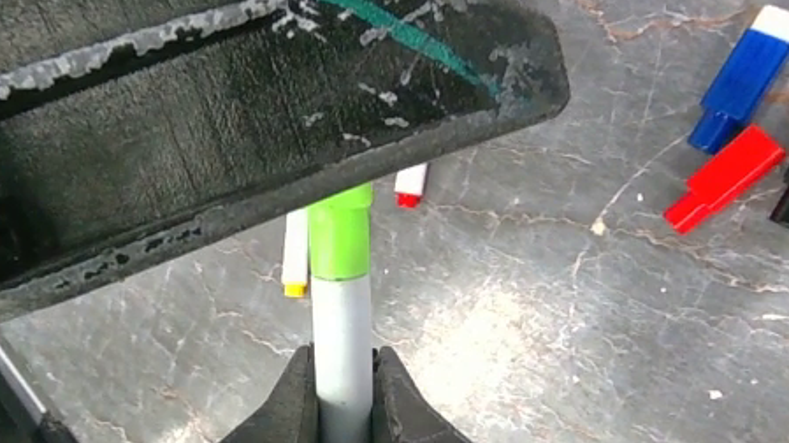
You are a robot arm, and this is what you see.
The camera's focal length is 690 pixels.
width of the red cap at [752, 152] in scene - 1.2 cm
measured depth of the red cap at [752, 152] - 18.3 cm
